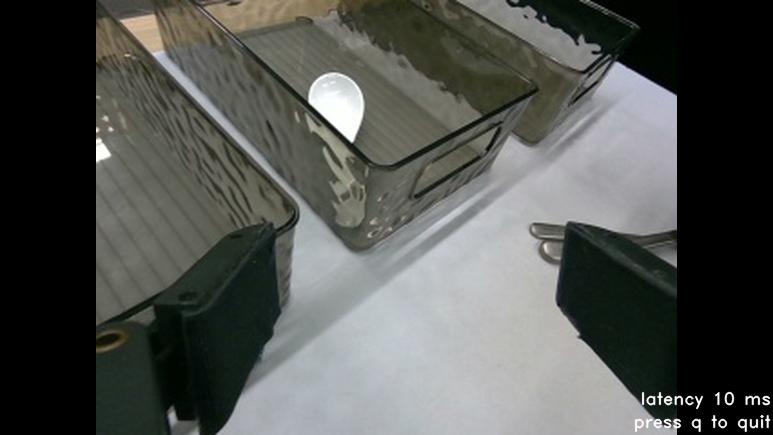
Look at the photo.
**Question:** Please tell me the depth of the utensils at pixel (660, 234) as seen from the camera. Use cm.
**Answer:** Around 29.5 cm.

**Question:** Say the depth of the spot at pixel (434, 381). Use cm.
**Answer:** About 20.6 cm from the camera.

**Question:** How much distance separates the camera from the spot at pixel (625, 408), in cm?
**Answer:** That's 21.7 cm.

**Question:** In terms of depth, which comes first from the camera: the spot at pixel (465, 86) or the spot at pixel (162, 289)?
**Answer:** The spot at pixel (162, 289) is closest.

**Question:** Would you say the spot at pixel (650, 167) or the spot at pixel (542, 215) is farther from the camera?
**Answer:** The spot at pixel (650, 167) lies farther out.

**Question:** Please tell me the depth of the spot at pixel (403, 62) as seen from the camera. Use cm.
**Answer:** That's 34.3 cm.

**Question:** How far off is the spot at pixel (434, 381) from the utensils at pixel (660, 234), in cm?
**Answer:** It comes to 21.4 cm.

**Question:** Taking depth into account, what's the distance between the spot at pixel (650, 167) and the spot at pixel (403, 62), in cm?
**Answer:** Just about 25.2 cm.

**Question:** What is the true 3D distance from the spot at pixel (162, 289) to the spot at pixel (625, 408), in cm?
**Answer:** approx 26.0 cm

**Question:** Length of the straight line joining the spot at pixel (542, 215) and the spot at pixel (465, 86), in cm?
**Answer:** It's about 11.6 cm.

